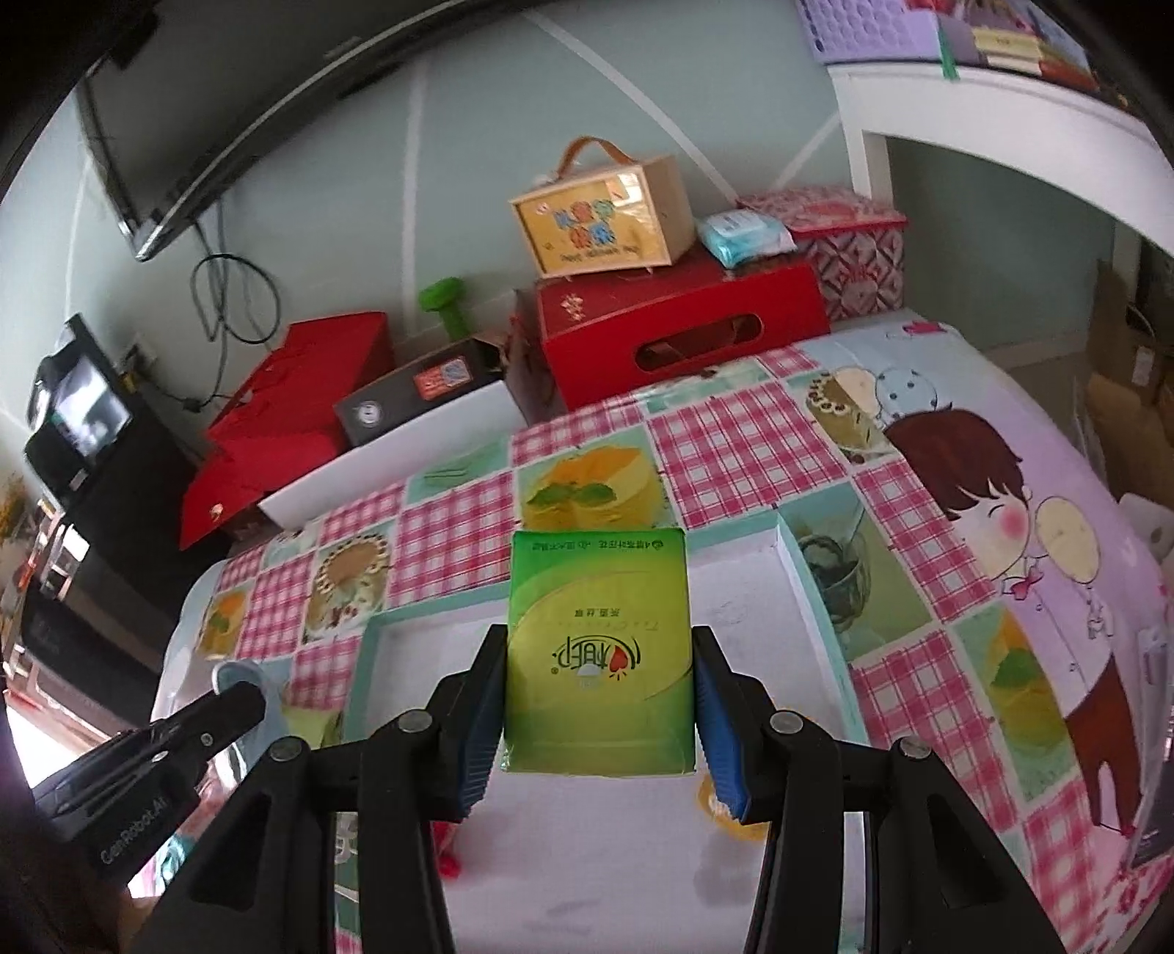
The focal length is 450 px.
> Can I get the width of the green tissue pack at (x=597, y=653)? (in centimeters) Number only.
4.3
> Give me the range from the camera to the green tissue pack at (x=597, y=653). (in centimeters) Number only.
10.1
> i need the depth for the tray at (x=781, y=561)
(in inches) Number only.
9.7
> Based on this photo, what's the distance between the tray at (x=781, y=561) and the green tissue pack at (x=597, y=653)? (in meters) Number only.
0.182
